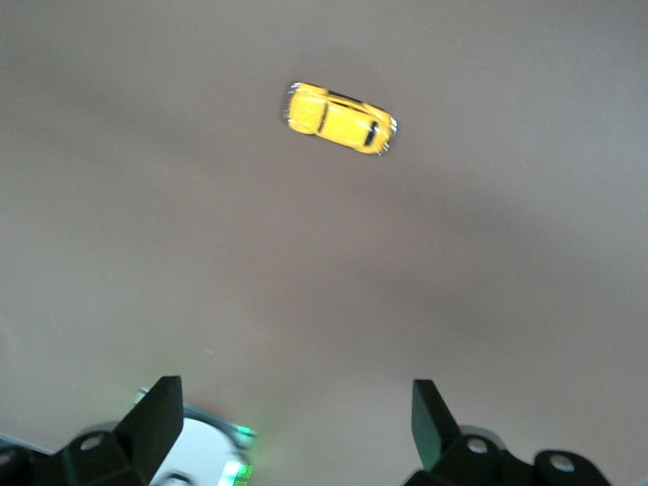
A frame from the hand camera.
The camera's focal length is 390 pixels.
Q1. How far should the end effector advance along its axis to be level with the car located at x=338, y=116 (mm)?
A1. 232mm

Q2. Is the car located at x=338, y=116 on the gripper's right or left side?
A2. right

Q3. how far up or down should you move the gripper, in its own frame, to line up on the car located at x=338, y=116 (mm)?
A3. 157mm up

